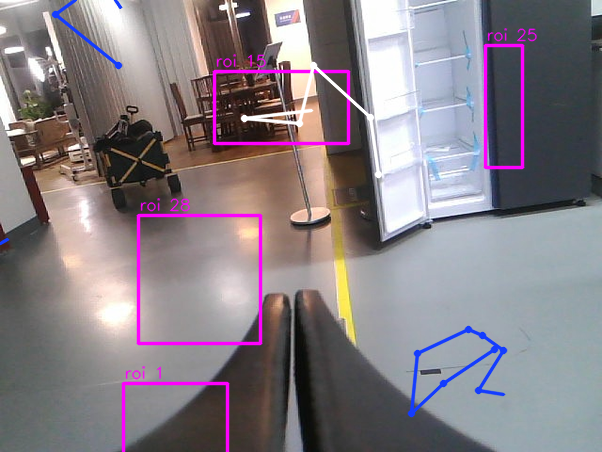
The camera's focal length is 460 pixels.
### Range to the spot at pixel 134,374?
~1.78 m

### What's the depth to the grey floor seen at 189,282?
~2.48 m

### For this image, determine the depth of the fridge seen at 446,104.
~2.86 m

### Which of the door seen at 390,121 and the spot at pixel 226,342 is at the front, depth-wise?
the spot at pixel 226,342

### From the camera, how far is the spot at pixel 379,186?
~2.29 m

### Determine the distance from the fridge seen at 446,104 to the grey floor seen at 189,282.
~1.86 m

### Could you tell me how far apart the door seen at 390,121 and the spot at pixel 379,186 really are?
~0.32 m

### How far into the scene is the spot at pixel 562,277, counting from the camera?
~1.86 m

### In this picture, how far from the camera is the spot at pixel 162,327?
~2.08 m

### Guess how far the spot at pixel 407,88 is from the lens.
~2.29 m

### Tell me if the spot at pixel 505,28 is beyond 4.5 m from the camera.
nope

